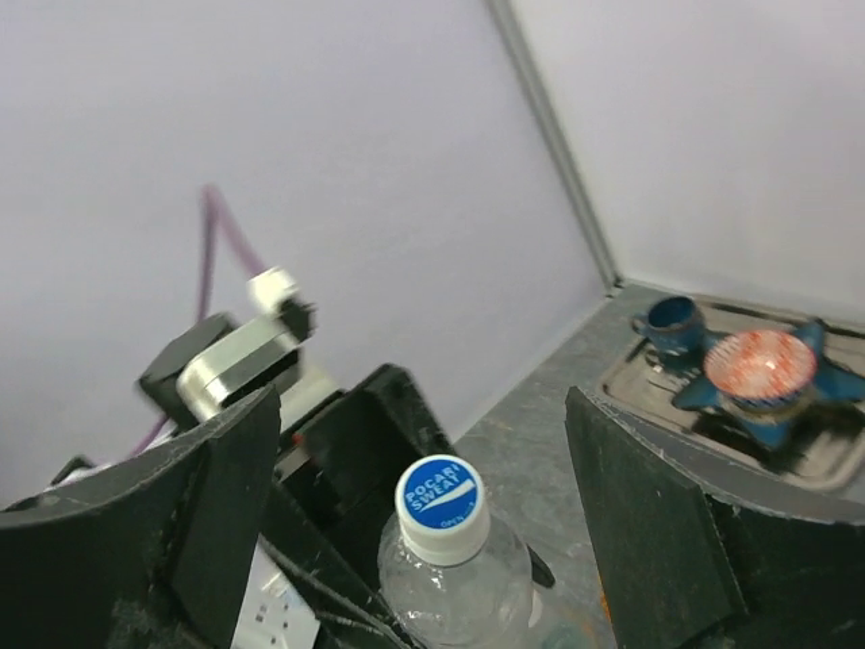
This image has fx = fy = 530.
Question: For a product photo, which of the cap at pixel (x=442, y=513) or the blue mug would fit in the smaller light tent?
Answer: the cap

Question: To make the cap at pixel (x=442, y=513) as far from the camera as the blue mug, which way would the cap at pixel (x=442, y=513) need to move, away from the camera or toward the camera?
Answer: away from the camera

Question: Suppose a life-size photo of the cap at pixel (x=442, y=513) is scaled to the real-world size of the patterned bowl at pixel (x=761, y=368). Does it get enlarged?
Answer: yes

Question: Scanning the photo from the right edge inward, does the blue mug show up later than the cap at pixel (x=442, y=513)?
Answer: no

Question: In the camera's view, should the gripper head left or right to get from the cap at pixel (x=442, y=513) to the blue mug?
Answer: right

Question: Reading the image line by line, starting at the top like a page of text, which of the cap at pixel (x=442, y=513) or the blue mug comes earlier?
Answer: the blue mug

